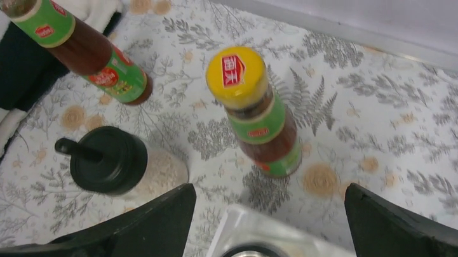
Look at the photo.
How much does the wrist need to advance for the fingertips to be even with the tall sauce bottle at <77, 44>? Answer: 6.8 in along the approach axis.
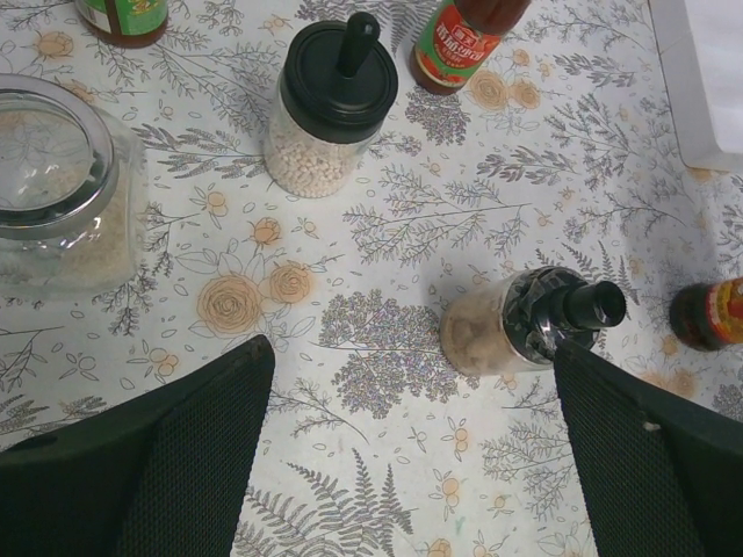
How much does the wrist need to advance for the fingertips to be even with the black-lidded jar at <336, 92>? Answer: 6.5 in along the approach axis.
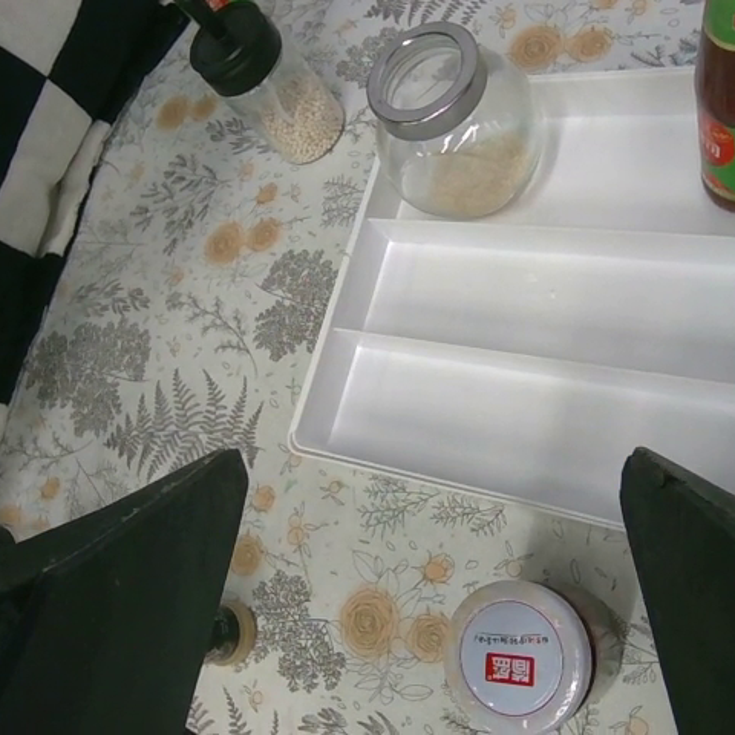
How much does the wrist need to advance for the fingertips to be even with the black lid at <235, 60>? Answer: 14.3 in along the approach axis.
